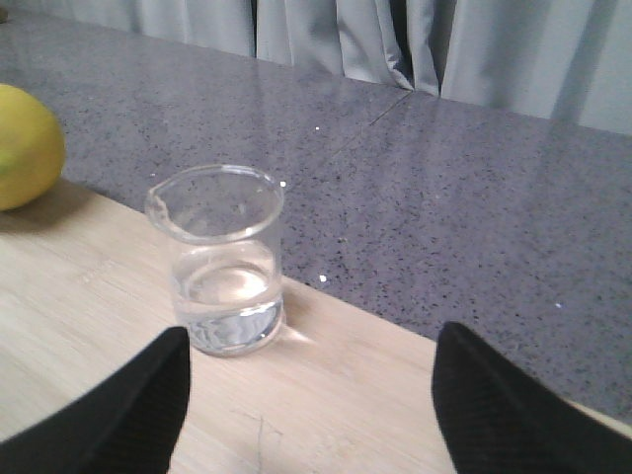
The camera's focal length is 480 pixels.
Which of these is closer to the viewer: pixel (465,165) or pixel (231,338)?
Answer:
Pixel (231,338).
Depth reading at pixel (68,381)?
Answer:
0.180 m.
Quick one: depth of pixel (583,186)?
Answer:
0.350 m.
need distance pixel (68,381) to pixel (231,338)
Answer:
0.061 m.
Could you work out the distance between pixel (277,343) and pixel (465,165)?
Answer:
0.237 m.
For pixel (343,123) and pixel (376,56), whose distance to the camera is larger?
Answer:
Pixel (376,56).
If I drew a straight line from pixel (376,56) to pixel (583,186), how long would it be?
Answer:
0.248 m.
